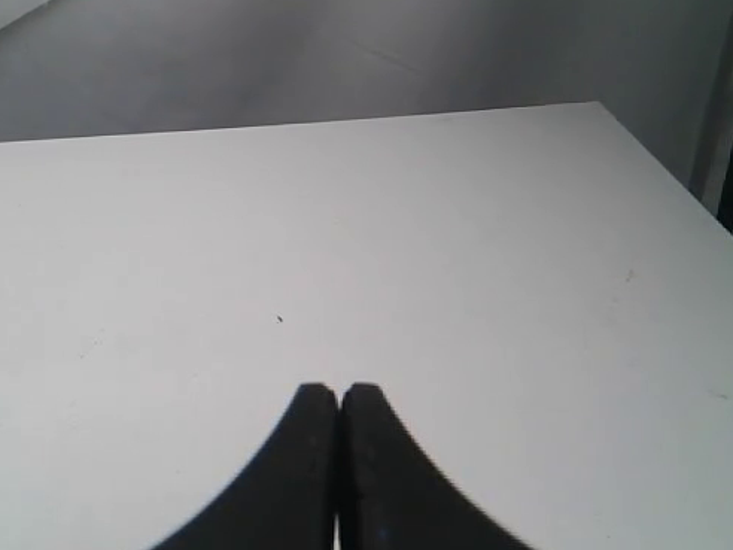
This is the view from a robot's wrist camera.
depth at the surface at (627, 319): 0.436 m
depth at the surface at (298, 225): 0.529 m
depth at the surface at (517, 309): 0.444 m
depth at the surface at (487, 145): 0.638 m
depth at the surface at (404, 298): 0.453 m
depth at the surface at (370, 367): 0.402 m
